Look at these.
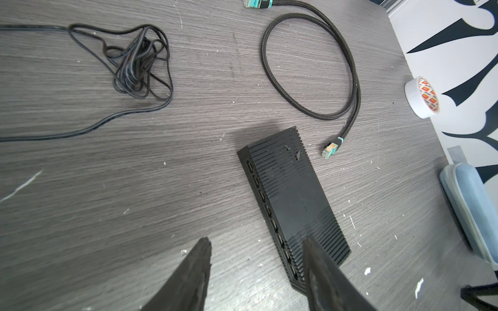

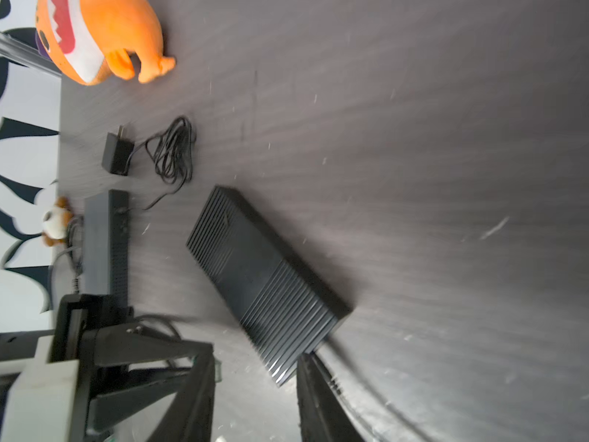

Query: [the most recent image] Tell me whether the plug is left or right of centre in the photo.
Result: left
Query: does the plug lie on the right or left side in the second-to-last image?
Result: right
